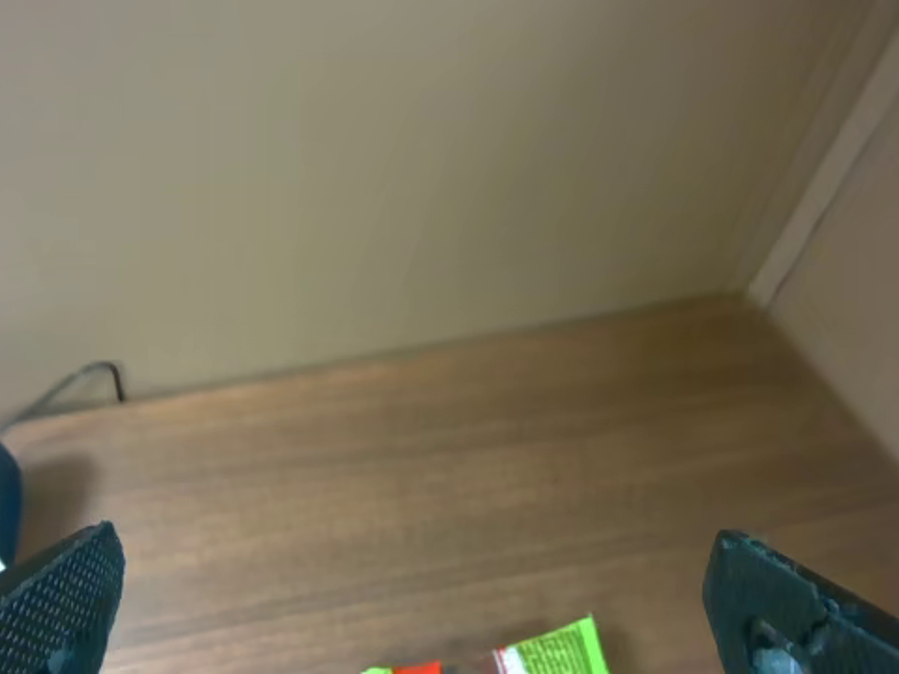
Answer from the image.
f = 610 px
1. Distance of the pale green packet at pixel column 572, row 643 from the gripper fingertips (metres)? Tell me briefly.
Close to 0.381 meters.
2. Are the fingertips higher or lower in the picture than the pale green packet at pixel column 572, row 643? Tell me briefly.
In the picture, the fingertips appear higher than the pale green packet at pixel column 572, row 643.
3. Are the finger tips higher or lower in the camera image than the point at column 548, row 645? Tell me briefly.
The finger tips are higher in the camera image.
